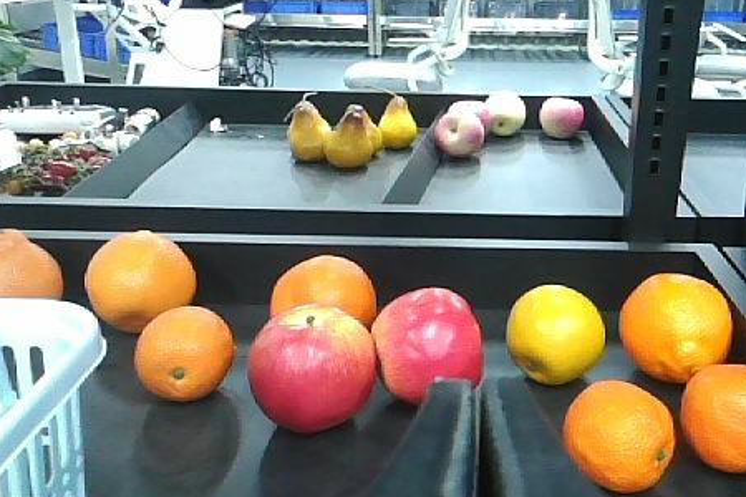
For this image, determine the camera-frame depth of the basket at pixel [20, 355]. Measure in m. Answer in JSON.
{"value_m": 0.48}
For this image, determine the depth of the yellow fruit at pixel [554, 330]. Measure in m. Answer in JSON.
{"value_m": 0.67}
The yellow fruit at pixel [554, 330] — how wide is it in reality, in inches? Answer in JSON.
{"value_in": 3}
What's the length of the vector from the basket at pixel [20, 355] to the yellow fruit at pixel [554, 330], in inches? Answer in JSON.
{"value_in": 15}
